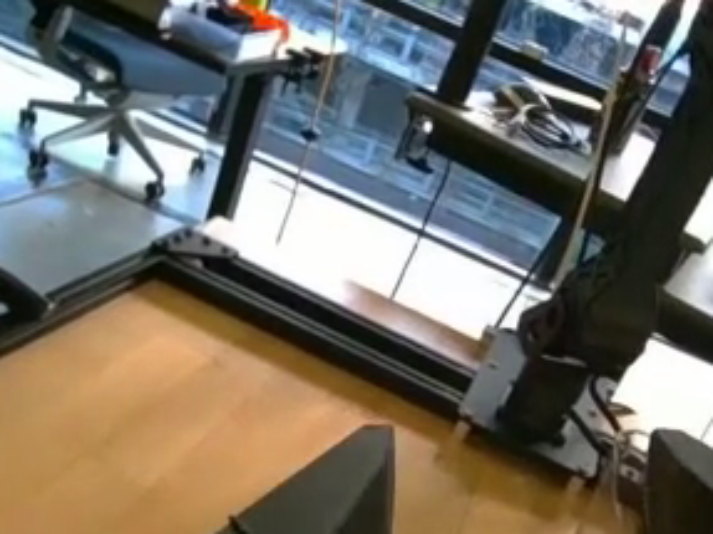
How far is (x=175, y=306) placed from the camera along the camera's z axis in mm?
734

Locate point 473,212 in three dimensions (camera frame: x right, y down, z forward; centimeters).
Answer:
(50.3, -22.9, 339.9)

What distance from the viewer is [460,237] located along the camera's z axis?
11.287 feet

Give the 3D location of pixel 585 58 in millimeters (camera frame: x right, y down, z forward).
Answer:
(918, -832, 3184)

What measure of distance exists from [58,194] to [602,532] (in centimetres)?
268.2

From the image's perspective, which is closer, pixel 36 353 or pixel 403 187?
pixel 36 353

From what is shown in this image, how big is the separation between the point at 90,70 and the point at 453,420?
2.798 meters

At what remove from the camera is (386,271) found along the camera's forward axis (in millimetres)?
2993

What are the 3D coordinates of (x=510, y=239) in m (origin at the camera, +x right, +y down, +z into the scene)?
(0.658, -0.114, 3.368)

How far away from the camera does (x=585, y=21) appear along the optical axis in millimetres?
3147

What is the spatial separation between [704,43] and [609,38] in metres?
2.787

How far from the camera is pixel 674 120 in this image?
59.1cm

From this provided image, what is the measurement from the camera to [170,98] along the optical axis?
10.691 feet

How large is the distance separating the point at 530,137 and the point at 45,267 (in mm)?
1791

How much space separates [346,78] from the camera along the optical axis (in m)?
3.568

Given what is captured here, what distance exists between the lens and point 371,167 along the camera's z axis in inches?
142.30

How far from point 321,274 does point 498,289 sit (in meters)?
2.409

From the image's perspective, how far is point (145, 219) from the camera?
299.9cm

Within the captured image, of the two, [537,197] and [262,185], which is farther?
[262,185]

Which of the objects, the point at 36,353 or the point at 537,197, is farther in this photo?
the point at 537,197

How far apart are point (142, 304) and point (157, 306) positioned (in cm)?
1.2

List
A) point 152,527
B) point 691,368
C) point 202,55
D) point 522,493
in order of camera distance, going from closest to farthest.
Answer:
point 152,527
point 522,493
point 691,368
point 202,55

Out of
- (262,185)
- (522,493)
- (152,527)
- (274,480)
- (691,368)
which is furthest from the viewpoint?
(262,185)
